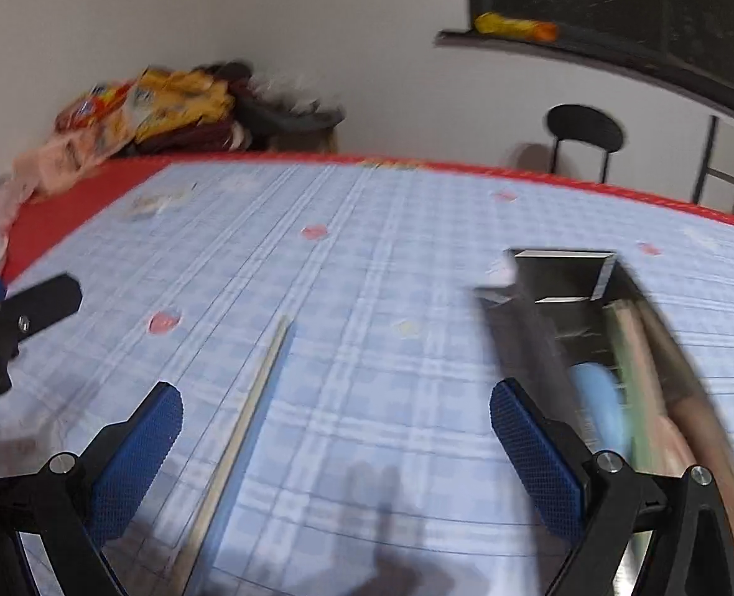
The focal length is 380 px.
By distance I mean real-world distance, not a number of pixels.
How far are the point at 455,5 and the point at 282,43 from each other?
1.862 ft

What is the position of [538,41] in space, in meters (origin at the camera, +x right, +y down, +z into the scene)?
(0.530, -0.740, 0.863)

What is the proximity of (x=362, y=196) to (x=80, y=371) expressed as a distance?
0.325 m

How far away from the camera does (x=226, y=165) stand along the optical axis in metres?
0.511

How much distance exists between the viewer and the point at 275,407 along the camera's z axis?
0.201m

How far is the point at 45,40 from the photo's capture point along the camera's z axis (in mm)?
432

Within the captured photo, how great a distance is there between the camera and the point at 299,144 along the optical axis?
1090 mm

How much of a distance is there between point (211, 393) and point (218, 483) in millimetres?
59

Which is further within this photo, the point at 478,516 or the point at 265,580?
the point at 478,516

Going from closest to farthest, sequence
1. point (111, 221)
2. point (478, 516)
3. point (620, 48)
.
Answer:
point (478, 516), point (111, 221), point (620, 48)

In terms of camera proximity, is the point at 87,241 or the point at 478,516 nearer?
the point at 478,516

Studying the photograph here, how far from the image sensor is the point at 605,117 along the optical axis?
808 mm

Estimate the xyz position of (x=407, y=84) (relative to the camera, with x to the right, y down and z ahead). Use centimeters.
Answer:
(13.9, -65.9, 105.5)

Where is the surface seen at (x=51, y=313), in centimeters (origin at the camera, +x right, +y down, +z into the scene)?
(-12.6, 0.9, 11.5)

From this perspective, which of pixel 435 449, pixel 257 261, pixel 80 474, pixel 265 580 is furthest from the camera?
pixel 257 261

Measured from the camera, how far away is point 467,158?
1.169 m

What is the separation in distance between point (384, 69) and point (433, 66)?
155 millimetres

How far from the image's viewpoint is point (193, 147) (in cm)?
69.3

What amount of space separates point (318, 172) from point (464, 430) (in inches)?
15.14

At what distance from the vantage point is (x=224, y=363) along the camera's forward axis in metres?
0.225

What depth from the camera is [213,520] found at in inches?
5.74

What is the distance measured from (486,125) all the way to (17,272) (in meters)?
1.228
